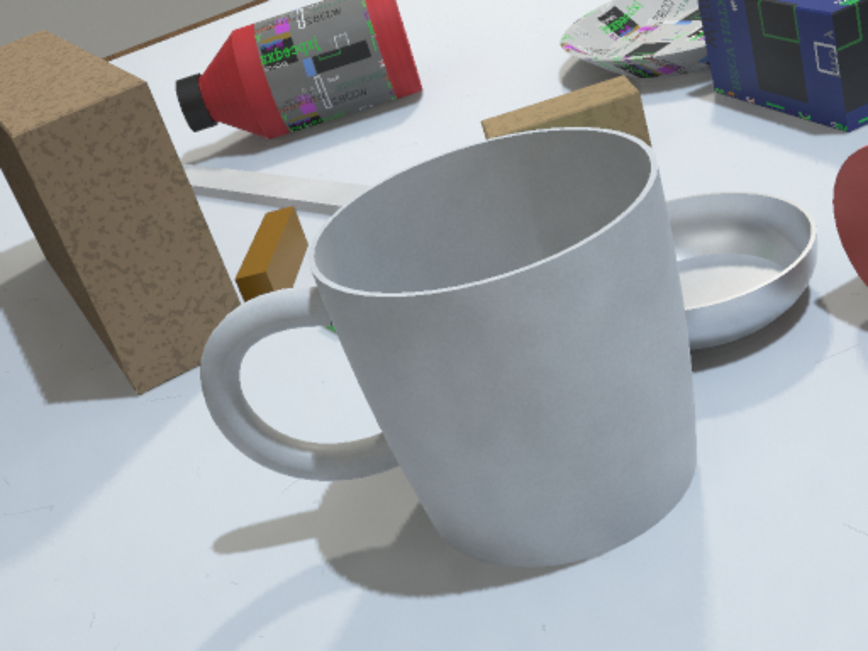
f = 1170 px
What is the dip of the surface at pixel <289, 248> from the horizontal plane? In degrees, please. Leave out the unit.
90
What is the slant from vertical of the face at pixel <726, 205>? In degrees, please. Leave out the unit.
5
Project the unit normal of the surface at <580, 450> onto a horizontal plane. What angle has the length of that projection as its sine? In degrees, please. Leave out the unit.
85
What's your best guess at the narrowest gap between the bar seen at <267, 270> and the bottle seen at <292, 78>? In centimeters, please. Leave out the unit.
14.3
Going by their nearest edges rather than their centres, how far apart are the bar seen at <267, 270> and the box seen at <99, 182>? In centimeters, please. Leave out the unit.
0.4
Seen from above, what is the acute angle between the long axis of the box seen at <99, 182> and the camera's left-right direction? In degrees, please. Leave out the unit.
62
